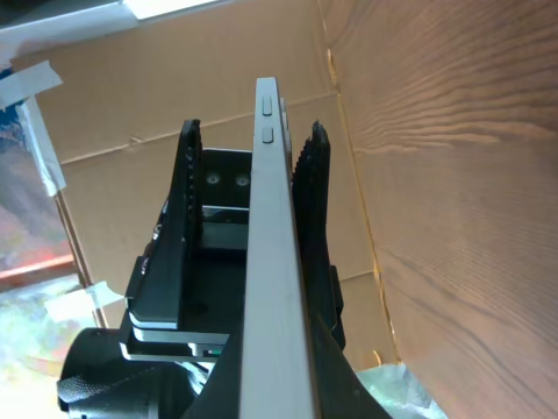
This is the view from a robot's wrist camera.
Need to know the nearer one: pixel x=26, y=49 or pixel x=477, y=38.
pixel x=477, y=38
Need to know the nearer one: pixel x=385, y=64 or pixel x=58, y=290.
pixel x=385, y=64
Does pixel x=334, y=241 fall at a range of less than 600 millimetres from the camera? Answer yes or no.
no
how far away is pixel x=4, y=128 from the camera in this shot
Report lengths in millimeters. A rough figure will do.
698
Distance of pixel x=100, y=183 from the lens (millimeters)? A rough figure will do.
725
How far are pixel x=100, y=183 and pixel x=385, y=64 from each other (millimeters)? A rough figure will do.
556
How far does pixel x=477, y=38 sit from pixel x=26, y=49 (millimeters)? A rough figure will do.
759
